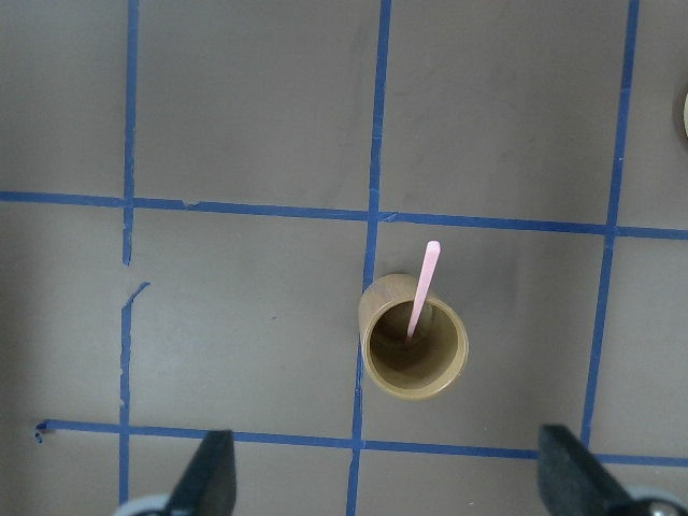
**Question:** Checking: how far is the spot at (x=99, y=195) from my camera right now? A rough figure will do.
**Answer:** 0.50m.

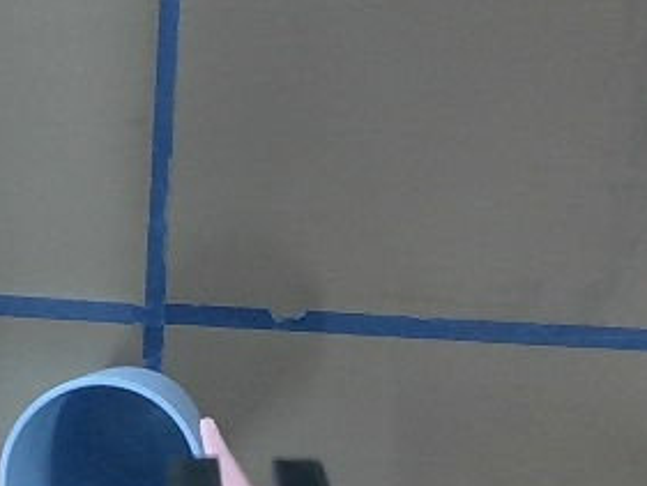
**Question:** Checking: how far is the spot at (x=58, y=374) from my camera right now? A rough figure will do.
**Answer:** 0.50m.

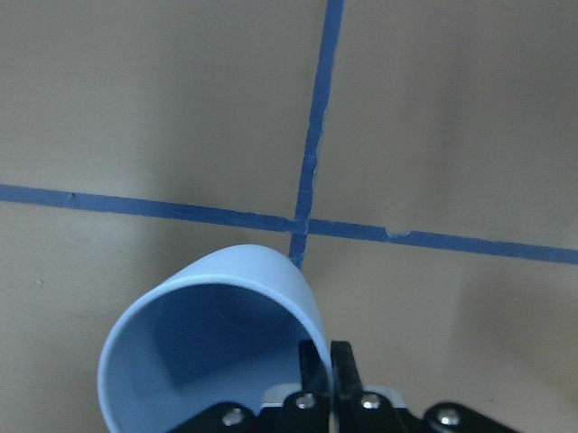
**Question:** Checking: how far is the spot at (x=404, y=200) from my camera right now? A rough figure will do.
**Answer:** 0.28m.

